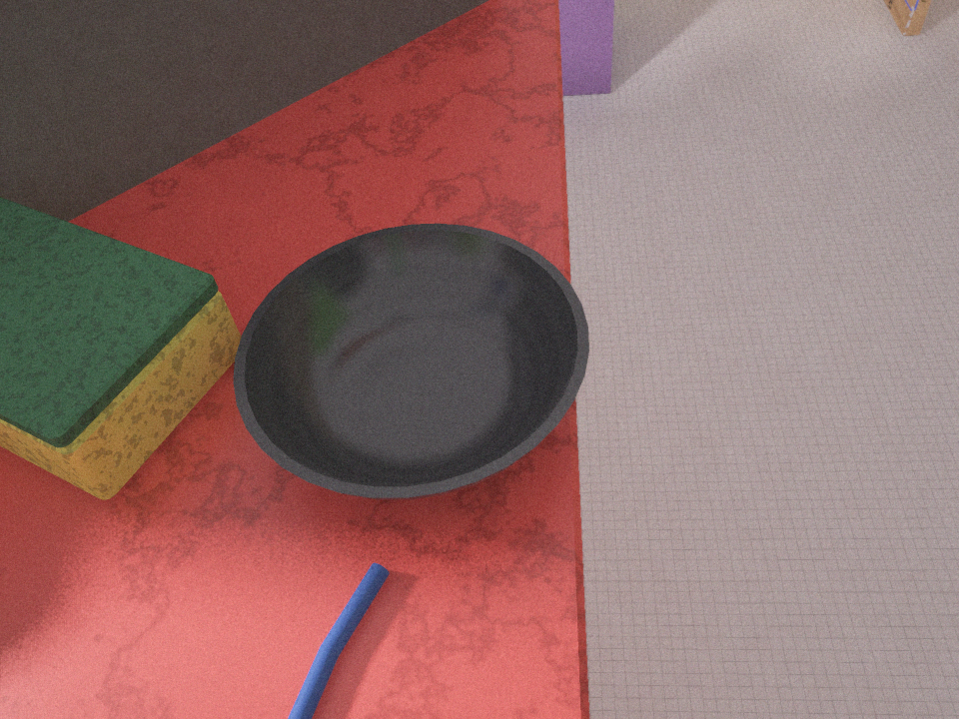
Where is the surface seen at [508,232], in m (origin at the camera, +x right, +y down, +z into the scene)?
(0.010, -0.044, 0.284)

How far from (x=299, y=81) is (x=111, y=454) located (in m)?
0.19

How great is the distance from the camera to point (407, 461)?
0.22 m

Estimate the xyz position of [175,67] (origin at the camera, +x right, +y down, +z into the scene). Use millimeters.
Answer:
(-111, -107, 304)

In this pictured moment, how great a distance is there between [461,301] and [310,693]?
0.12 meters

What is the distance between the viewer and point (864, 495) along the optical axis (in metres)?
1.03

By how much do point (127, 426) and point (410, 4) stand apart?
0.749 feet

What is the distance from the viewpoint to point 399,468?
0.22 metres

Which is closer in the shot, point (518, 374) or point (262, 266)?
point (518, 374)

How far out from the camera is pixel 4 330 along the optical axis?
22.8 cm

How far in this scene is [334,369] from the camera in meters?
0.24

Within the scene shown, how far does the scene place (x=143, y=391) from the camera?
0.22 metres

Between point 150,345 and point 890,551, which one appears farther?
point 890,551

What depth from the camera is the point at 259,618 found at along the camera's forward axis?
7.98 inches

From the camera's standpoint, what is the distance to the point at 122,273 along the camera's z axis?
0.24 metres

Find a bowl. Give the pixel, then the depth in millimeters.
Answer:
(411, 360), 246 millimeters

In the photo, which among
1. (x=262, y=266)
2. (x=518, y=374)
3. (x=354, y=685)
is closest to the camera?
(x=354, y=685)

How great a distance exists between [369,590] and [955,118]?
1628 millimetres
